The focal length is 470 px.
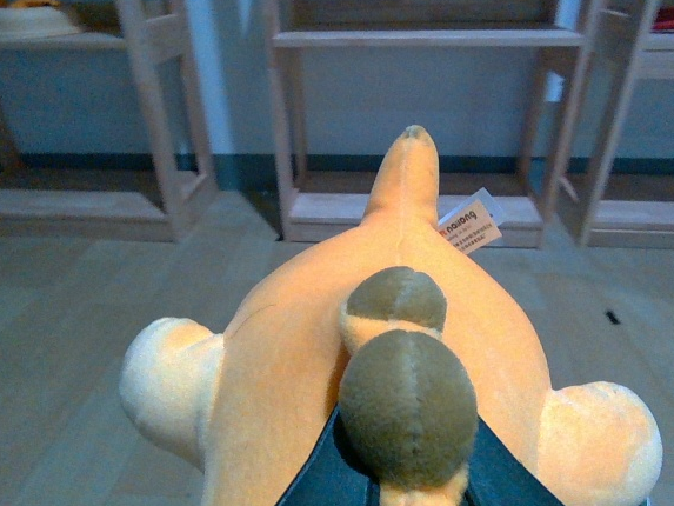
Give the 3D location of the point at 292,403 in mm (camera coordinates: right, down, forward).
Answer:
(-11, 36, 114)

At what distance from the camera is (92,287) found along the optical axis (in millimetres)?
1041

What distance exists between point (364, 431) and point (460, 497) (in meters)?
0.016

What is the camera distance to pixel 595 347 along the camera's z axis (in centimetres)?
83.8

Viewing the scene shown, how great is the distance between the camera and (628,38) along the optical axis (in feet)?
3.092

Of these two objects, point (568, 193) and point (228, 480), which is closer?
point (228, 480)

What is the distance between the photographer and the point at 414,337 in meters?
0.076

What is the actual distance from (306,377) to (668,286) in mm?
1118

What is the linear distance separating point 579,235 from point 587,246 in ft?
0.114

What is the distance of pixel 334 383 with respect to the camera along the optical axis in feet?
0.354

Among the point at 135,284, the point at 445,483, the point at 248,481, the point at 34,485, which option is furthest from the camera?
the point at 135,284

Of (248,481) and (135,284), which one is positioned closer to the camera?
(248,481)

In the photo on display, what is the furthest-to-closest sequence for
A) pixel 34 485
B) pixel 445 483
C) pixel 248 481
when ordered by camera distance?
pixel 34 485
pixel 248 481
pixel 445 483

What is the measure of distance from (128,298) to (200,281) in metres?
0.150

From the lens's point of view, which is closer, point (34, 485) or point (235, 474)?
point (235, 474)

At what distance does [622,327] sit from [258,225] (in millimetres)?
881

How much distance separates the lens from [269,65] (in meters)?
1.037

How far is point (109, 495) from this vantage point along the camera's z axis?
0.645 metres

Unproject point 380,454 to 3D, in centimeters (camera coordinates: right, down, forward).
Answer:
(0.6, 2.8, 6.5)

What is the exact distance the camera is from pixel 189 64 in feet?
4.076

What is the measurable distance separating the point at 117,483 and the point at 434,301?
728 mm

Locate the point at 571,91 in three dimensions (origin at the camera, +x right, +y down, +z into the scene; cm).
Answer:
(52.0, -36.0, 101.6)

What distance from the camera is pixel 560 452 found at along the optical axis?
0.457ft
